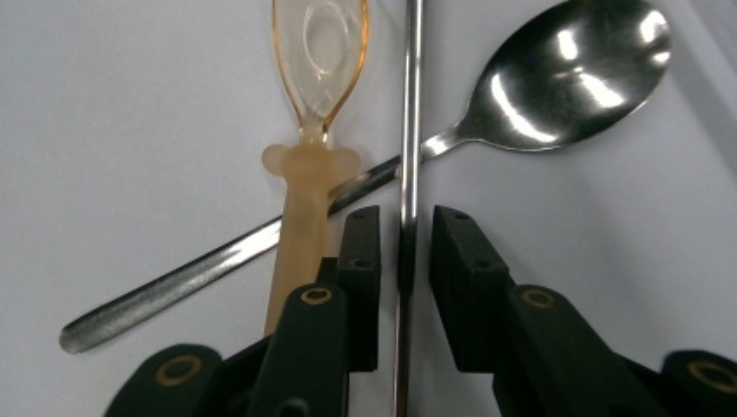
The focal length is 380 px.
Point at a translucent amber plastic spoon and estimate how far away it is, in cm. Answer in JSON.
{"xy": [320, 26], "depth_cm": 11.2}
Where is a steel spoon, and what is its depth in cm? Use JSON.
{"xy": [572, 73], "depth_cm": 10.0}
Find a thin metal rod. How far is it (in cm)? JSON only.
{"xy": [412, 58], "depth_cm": 10.8}
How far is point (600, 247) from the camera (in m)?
0.11
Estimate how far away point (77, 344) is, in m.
0.11
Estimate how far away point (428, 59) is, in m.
0.11
